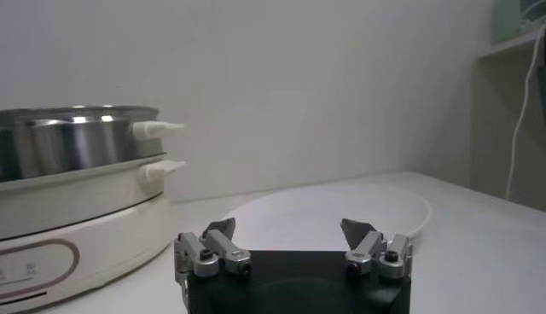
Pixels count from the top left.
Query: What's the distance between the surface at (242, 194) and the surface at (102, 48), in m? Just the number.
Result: 0.499
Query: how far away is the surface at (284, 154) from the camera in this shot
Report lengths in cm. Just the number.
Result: 74.0
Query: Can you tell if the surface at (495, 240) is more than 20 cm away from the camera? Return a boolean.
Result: true
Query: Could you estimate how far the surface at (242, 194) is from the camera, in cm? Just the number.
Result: 75.2
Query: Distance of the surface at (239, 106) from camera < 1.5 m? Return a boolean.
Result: true
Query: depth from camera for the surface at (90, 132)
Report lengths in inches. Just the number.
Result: 13.3
